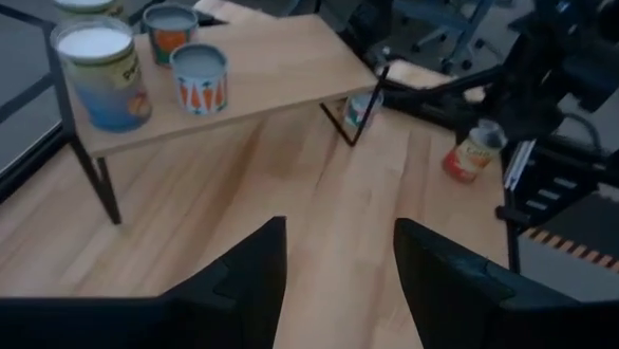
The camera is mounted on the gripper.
the tan-sided can located at (x=470, y=154) camera depth:
582 mm
estimated depth of the spot at (x=415, y=63):
2365 mm
viewer distance to the spot at (x=488, y=102):
519 mm
the spot at (x=560, y=169) vs the spot at (x=531, y=18) closest:
The spot at (x=531, y=18)
